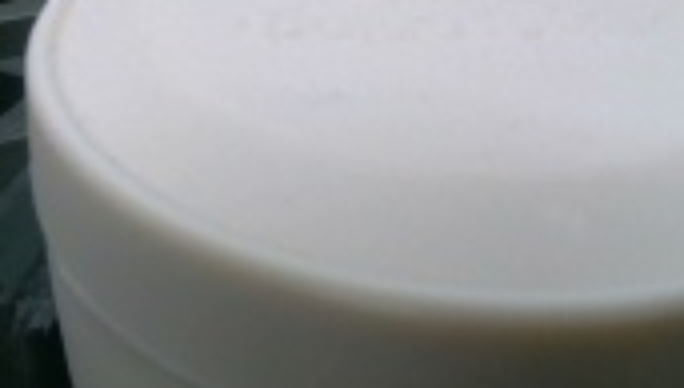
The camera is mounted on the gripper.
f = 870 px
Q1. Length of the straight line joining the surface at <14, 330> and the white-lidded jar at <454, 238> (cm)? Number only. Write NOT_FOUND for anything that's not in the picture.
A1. 3.9

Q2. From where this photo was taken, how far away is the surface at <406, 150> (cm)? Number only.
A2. 5.0

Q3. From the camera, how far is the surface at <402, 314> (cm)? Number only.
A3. 4.3

